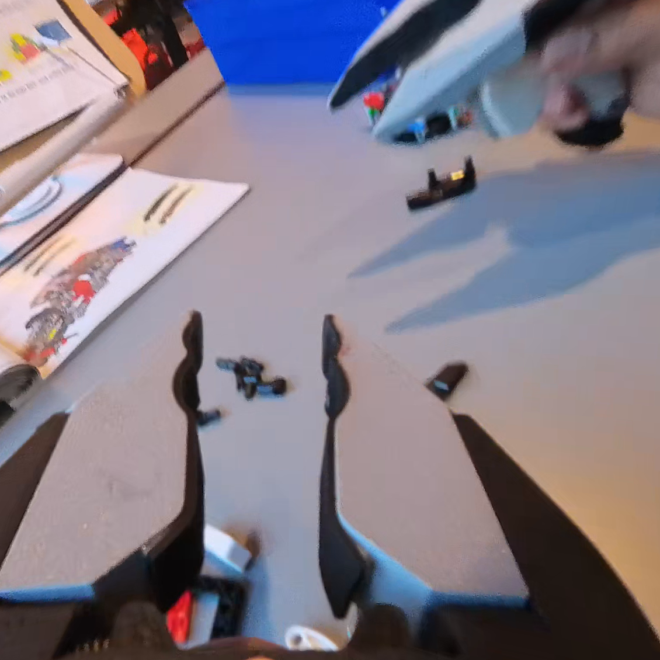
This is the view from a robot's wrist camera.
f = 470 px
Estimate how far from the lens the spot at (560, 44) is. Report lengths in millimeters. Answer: It's roughly 226 mm from the lens.
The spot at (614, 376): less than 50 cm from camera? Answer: yes
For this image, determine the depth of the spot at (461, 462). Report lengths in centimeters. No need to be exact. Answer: Close to 9 cm.
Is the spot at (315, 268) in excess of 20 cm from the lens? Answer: yes
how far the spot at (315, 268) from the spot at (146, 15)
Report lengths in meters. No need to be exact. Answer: About 2.21 m.
